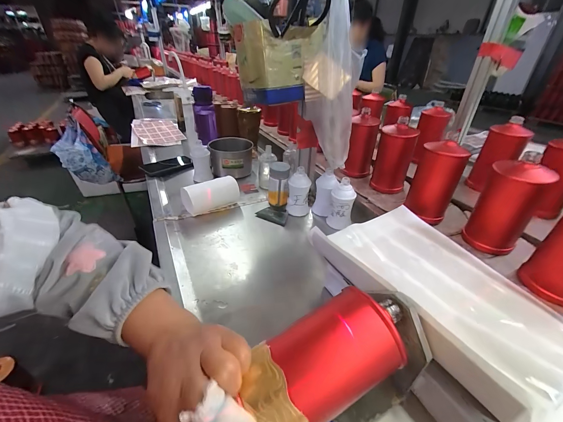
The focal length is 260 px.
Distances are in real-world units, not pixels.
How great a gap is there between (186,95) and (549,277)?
1853mm

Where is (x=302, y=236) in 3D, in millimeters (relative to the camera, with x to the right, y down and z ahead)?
(53, 64, 633)

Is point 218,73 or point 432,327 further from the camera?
point 218,73

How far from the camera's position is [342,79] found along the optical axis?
511 millimetres

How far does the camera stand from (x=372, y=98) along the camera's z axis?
1.004 metres

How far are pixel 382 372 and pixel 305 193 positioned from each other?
1.419 feet

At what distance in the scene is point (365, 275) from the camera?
34.2cm

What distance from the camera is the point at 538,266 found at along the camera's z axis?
430mm

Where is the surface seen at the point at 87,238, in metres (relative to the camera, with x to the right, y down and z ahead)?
(-0.227, 0.032, 0.299)

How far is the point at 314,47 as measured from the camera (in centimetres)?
48.9

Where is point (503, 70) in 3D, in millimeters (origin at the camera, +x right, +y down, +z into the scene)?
(738, -468, 850)

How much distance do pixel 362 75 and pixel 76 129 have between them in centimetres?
168.5

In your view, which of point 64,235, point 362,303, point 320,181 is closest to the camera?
point 362,303

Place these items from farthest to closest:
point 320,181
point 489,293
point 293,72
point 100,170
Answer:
point 100,170
point 320,181
point 293,72
point 489,293

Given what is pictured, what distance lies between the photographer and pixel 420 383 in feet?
1.020

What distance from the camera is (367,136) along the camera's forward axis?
732mm

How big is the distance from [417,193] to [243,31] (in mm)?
502

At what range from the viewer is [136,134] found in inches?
41.03

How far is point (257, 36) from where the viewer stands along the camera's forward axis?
0.461 m

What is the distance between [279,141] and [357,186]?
42.0cm

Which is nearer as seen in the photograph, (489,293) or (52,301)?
(52,301)

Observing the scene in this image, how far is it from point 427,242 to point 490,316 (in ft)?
0.500
